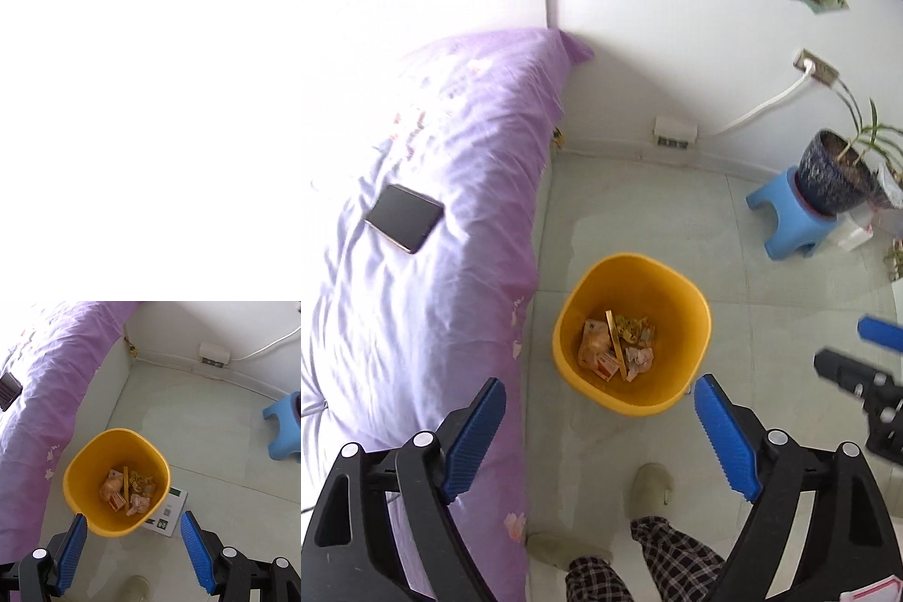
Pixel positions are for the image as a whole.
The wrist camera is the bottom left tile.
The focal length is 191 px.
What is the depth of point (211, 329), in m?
0.59
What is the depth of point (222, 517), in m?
0.69
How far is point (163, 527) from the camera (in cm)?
58.1
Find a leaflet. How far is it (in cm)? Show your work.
Pixel: (167, 515)
Edges: (156, 532), (175, 488)
Size in pixels = √((175 − 156)² + (532 − 488)²) = 48 px
True size ≈ 15.5 cm
Distance from the camera = focal length × true size ÷ size in pixels = 191 × 15.5 ÷ 48 = 61.7 cm
